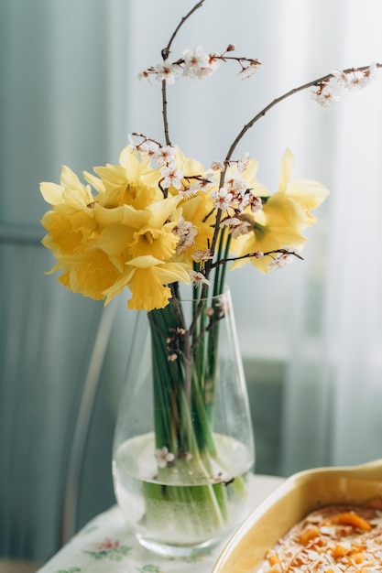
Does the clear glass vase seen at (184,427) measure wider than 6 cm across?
yes
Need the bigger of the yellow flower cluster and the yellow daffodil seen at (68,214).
the yellow flower cluster
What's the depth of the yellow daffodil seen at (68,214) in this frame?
110.9 cm
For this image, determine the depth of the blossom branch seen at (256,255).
114.8 cm
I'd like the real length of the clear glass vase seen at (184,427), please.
25.8 cm
